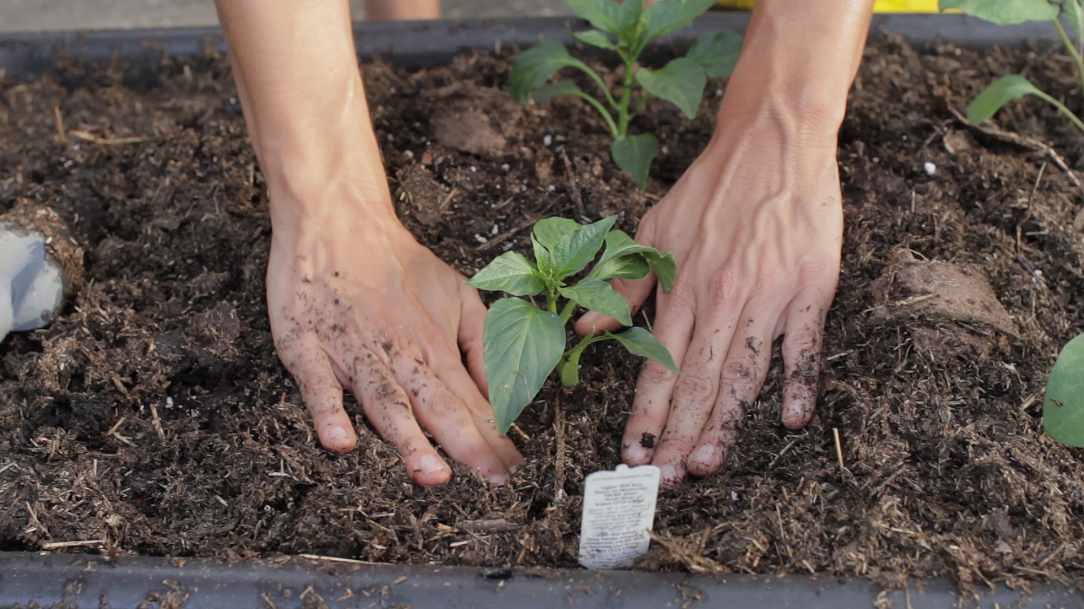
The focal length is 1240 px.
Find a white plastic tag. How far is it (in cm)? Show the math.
Pixel: (618, 516)
Endpoints: (598, 568), (638, 465)
Apparent span = √((638 − 598)² + (568 − 465)²) = 110 px
Physical span ≈ 4.9 cm
Distance = focal length × physical span ÷ apparent span = 1240 × 4.9 ÷ 110 = 55.2 cm
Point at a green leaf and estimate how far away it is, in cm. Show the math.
Pixel: (519, 354)
Endpoints: (504, 432), (529, 303)
Apparent span = √((529 − 504)² + (432 − 303)²) = 131 px
Physical span ≈ 6.1 cm
Distance = focal length × physical span ÷ apparent span = 1240 × 6.1 ÷ 131 = 57.7 cm
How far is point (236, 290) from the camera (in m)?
0.741
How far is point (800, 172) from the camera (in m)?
0.692
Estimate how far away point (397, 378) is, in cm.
65.4
